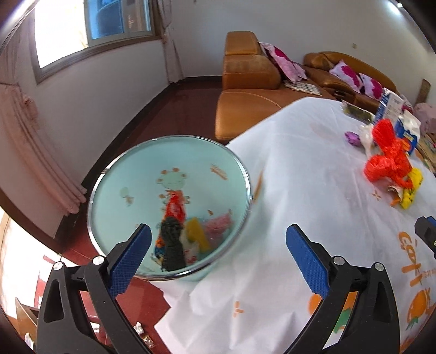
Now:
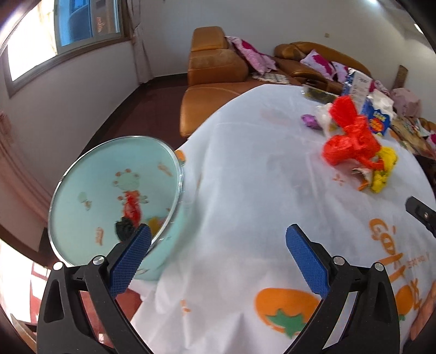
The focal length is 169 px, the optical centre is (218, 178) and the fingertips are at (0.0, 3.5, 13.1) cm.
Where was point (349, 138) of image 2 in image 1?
[387, 159]
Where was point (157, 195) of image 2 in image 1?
[201, 196]
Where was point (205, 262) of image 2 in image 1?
[269, 265]
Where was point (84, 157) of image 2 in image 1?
[130, 153]
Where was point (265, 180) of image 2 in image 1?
[324, 191]
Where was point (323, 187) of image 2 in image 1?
[365, 200]
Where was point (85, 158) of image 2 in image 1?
[130, 153]
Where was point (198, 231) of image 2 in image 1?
[265, 236]
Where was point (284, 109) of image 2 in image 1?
[330, 125]
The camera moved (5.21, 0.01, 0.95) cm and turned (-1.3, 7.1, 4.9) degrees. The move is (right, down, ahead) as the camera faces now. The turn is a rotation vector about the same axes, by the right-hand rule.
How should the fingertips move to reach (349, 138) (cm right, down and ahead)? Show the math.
Same point in image 1: (387, 159)
Lens distortion: too large to triangulate
Estimated depth ≈ 16.5 cm
Right of the camera ≈ 17.1 cm
Down from the camera ≈ -5.3 cm
From the fingertips = (right, down, depth) − fingertips = (17.1, -5.3, 16.5) − (0.0, 3.5, 13.1) = (17.1, -8.8, 3.4) cm
Would closing now pinch that exact spot? no
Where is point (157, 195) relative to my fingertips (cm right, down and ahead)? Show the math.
Same point in image 1: (201, 196)
Lens distortion: too large to triangulate
Estimated depth ≈ 32.5 cm
Right of the camera ≈ -12.4 cm
Down from the camera ≈ 3.3 cm
From the fingertips = (right, down, depth) − fingertips = (-12.4, 3.3, 32.5) − (0.0, 3.5, 13.1) = (-12.4, -0.2, 19.4) cm
Would closing now pinch that exact spot? no
